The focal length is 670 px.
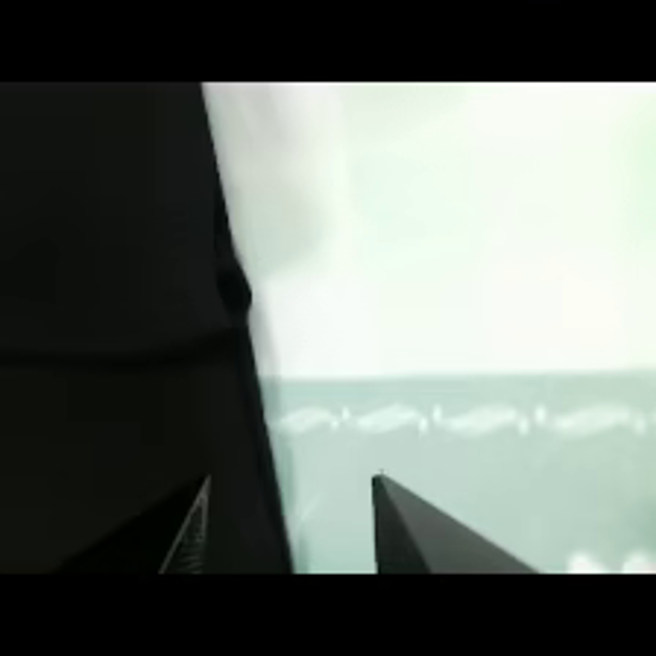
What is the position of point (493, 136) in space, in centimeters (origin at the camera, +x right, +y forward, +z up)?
(6.4, 20.7, 7.0)

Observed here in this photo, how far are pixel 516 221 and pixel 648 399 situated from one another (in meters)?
0.074

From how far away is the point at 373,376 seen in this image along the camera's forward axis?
0.853 feet

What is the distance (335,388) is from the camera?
26.9cm

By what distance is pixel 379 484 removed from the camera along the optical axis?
0.621 ft

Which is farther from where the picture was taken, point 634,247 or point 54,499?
point 54,499

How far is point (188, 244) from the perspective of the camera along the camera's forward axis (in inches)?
10.00

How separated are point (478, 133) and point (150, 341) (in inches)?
5.75

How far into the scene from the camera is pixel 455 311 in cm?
23.6

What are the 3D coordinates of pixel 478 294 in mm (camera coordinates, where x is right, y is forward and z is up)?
(66, 230, 24)

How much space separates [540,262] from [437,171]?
4.4 cm

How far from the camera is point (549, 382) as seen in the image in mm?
233

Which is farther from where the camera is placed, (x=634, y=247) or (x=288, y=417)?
(x=288, y=417)

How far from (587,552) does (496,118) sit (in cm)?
16.2

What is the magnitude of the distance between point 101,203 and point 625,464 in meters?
0.213

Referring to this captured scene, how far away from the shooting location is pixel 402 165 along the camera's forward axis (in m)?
0.222

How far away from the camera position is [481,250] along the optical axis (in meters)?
0.223

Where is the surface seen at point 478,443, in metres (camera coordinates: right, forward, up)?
(0.073, 0.254, -0.030)

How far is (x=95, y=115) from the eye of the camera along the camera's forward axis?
0.245 metres
